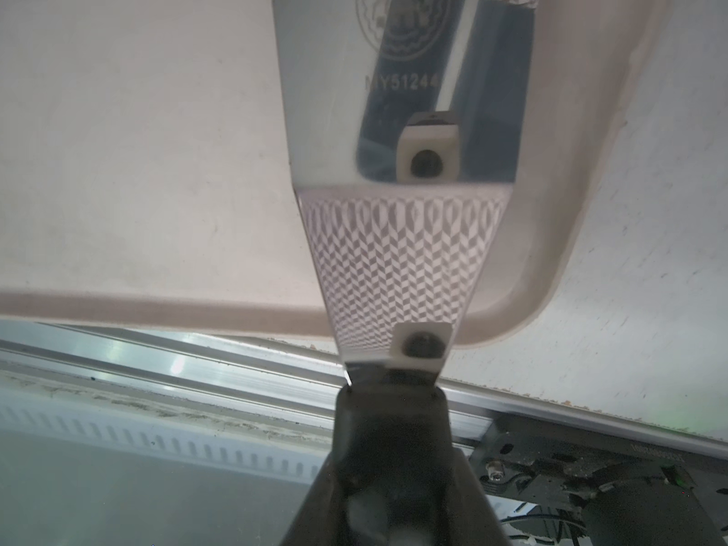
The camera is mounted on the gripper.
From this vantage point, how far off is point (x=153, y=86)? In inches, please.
3.9
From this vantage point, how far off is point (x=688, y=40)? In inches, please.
3.4
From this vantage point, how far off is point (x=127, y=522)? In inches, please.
11.7
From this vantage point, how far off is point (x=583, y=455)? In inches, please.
6.9
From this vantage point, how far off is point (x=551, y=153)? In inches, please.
4.1
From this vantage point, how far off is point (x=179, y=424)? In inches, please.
8.0
